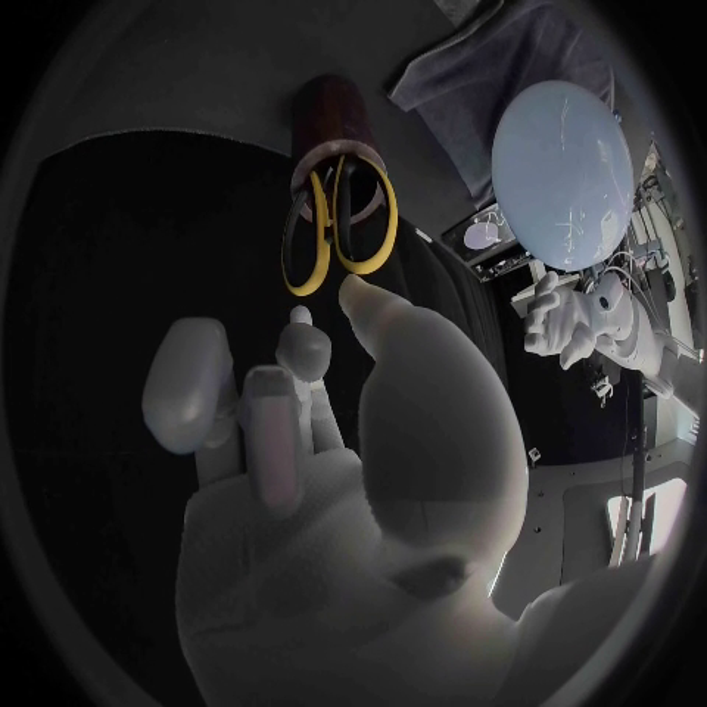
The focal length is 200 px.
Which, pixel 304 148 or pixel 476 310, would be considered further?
pixel 476 310

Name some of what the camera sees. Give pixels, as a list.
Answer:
- pale blue balloon (564, 176)
- brown cup (329, 121)
- grey cloth (500, 75)

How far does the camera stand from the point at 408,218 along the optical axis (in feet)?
1.149

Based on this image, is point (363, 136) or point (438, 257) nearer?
point (363, 136)

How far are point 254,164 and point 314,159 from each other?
13.3 cm

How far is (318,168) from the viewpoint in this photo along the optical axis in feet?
0.413

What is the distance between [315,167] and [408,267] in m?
0.865

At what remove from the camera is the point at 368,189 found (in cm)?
15.8

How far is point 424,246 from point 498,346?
1.489 metres

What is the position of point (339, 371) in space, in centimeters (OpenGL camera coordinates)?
(-2.4, -4.4, -53.9)

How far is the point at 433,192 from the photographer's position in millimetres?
288

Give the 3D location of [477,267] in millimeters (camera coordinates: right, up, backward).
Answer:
(412, 216, -532)

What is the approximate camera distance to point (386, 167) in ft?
0.796

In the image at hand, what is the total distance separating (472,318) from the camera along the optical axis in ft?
4.494

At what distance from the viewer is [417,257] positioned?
3.230ft

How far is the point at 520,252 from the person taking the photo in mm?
421

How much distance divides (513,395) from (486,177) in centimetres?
242.1

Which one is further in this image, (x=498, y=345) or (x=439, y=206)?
(x=498, y=345)
